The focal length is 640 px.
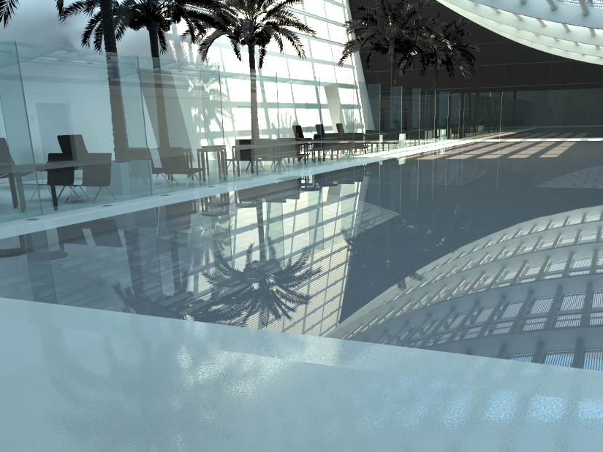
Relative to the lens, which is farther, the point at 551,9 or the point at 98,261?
the point at 551,9

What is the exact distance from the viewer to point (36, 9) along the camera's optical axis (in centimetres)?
1955

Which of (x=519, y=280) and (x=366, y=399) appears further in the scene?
(x=519, y=280)

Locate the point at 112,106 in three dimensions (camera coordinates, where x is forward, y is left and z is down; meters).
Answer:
(12.29, 3.46, -2.14)

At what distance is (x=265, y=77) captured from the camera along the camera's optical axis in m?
17.4

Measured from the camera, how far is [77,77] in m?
11.5

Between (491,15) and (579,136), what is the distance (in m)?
12.9

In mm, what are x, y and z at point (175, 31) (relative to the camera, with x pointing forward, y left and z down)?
(25427, 4688, -7158)

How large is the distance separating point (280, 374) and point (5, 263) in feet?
15.9

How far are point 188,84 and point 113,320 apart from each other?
33.5 feet

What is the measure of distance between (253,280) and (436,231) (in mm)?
3287

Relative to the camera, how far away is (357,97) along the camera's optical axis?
923 inches

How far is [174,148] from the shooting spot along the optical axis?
1396 centimetres

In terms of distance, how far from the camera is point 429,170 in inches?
720

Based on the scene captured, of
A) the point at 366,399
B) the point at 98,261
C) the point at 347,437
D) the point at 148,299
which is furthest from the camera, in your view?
the point at 98,261

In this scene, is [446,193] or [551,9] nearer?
[446,193]

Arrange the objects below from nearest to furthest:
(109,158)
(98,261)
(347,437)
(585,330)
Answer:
(347,437), (585,330), (98,261), (109,158)

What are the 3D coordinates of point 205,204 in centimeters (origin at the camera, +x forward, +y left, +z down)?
(1208, 177, -39)

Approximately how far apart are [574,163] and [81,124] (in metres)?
14.2

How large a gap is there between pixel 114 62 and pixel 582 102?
31.0m

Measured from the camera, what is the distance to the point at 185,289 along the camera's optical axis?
583 centimetres

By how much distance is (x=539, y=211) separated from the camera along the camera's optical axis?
999cm

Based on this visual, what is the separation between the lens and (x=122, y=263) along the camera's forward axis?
23.0ft
